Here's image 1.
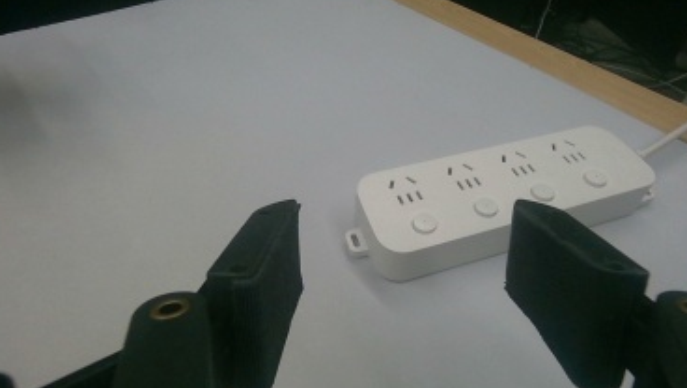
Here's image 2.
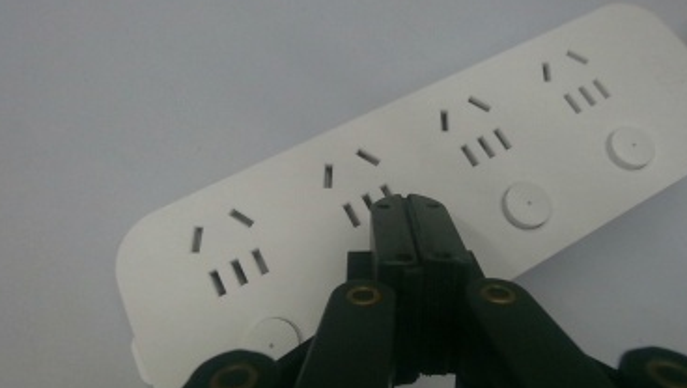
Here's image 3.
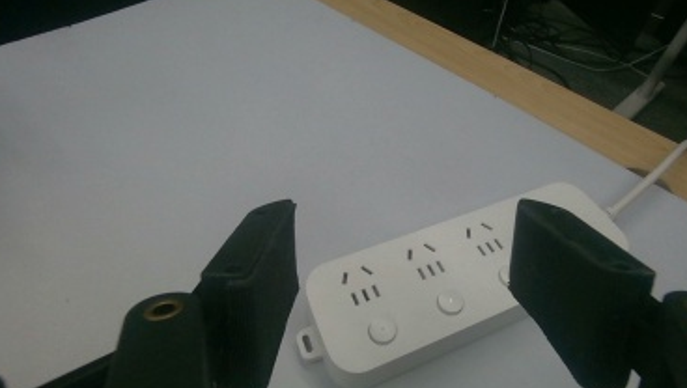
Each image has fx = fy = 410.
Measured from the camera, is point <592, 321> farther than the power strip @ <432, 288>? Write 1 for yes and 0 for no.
0
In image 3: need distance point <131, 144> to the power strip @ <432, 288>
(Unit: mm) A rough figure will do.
275
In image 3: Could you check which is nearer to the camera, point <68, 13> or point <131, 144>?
point <131, 144>
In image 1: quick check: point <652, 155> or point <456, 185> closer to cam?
point <456, 185>
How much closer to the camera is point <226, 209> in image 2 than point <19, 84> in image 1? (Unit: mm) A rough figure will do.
277
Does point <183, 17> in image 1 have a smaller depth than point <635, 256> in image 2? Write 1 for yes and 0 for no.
0
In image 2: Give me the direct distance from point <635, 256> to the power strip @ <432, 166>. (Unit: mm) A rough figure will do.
93
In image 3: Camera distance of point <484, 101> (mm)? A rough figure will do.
390
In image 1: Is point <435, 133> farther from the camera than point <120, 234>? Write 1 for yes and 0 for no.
1
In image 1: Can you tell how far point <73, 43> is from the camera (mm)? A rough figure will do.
454
